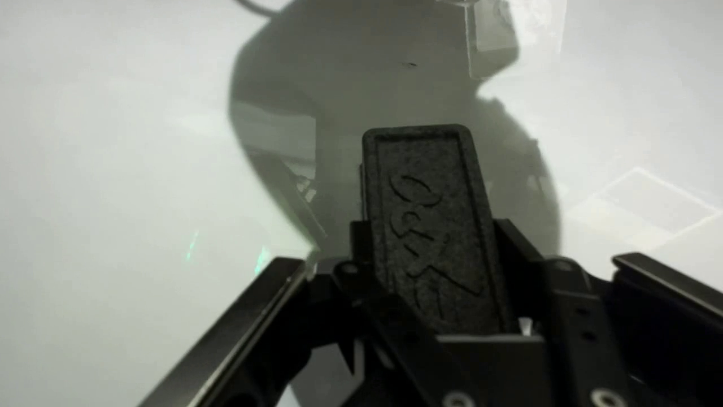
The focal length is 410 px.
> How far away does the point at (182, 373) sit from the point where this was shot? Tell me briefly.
8.2 cm from the camera.
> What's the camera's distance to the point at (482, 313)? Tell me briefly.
Around 13.9 cm.
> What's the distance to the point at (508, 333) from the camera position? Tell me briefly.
I'd say 13.5 cm.
